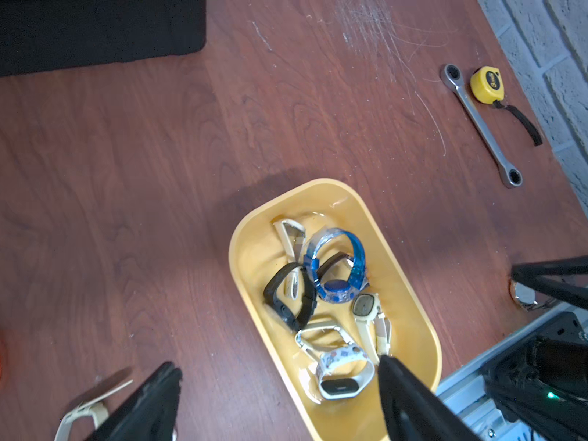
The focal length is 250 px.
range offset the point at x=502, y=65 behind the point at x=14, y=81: 247 millimeters
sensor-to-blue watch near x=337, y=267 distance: 313 millimeters
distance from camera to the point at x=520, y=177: 449 millimeters
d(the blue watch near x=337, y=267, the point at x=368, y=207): 104 millimeters
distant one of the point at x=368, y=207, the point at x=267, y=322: the point at x=368, y=207
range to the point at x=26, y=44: 241 millimeters
